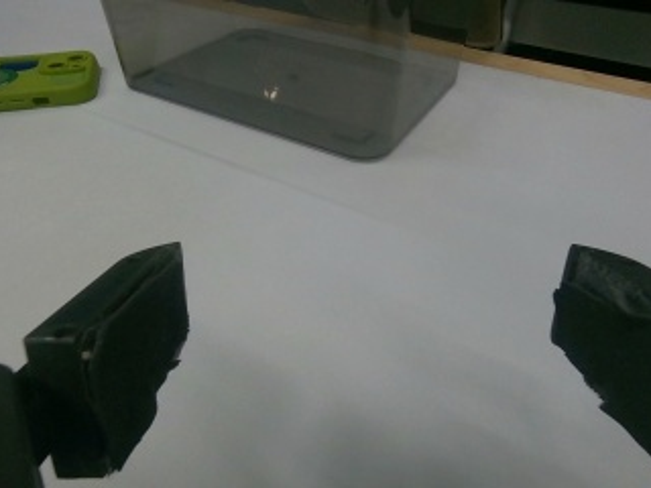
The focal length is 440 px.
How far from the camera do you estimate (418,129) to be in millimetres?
301

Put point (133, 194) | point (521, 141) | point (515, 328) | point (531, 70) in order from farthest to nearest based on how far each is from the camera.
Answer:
point (531, 70), point (521, 141), point (133, 194), point (515, 328)

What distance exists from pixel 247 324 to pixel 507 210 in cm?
15.1

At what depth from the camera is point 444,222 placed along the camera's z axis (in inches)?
9.09

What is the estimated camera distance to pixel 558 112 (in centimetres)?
32.4

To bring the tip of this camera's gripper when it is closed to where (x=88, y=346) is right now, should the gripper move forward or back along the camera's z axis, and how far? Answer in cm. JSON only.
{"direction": "back", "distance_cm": 5.2}

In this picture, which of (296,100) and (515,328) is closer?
(515,328)

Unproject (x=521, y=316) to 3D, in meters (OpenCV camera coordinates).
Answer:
(0.083, 0.031, 0.188)

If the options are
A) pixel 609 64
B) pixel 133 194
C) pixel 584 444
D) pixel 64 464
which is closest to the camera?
pixel 64 464

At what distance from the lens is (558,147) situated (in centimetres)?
28.8

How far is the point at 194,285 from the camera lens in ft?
0.648

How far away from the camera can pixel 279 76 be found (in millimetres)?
258

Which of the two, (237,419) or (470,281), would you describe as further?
(470,281)

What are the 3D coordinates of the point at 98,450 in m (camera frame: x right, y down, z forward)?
(-0.033, 0.030, 0.064)

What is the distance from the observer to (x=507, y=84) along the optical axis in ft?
1.181

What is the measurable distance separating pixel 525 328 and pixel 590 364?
0.109 metres

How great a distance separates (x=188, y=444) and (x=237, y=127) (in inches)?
8.31

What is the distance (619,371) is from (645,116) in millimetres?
330

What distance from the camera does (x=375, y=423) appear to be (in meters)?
0.154

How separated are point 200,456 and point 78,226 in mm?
140

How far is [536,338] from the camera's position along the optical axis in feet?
0.591

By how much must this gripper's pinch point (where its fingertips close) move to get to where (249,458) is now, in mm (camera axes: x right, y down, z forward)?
(-34, 64, 33)

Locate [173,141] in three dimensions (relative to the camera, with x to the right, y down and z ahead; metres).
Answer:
(-0.098, -0.067, 0.286)

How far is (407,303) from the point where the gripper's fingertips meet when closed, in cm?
8.6

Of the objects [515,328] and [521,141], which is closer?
[515,328]

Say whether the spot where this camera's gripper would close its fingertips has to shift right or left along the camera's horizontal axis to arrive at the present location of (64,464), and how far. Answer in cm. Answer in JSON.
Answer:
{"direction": "left", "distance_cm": 4.7}

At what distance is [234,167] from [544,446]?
0.206 metres
